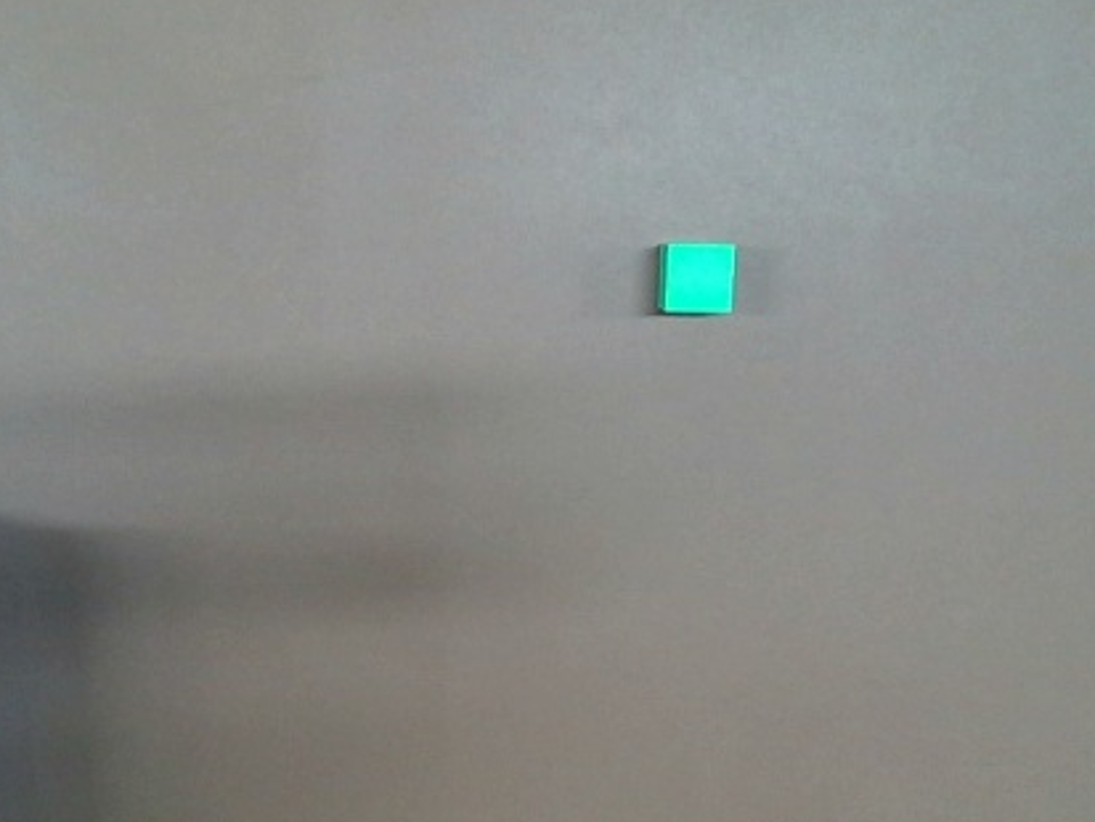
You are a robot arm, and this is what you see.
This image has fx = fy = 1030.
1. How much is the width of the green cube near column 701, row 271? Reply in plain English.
To grasp the green cube near column 701, row 271, the gripper must open about 1.5 inches.
